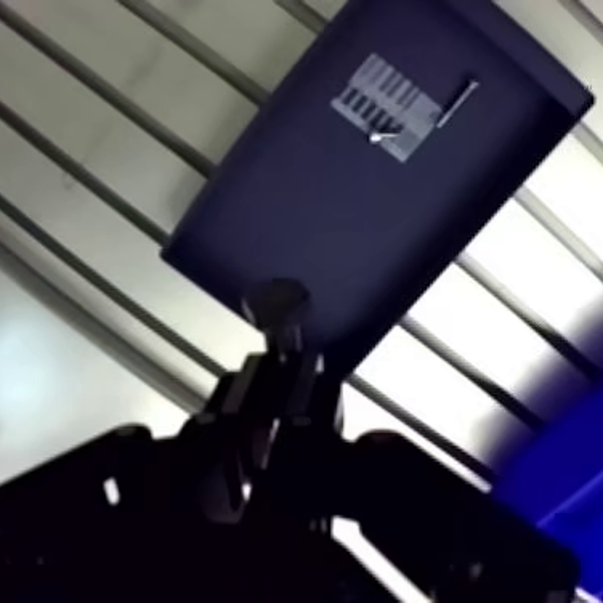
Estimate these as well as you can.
How about the pale striped marking, does it exceed 5 cm across? Answer in JSON. -> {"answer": false}
